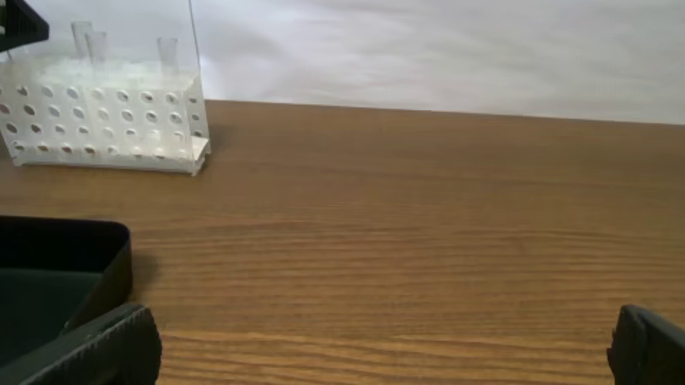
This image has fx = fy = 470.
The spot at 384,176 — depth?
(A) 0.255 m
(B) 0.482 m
(B)
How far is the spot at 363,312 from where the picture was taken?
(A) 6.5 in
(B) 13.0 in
(B)
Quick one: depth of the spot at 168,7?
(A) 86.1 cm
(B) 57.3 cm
(B)
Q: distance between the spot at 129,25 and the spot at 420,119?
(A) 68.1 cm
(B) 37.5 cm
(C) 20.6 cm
(B)
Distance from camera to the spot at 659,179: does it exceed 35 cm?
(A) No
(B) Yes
(B)
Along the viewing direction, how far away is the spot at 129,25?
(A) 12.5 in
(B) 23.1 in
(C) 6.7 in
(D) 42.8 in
(B)
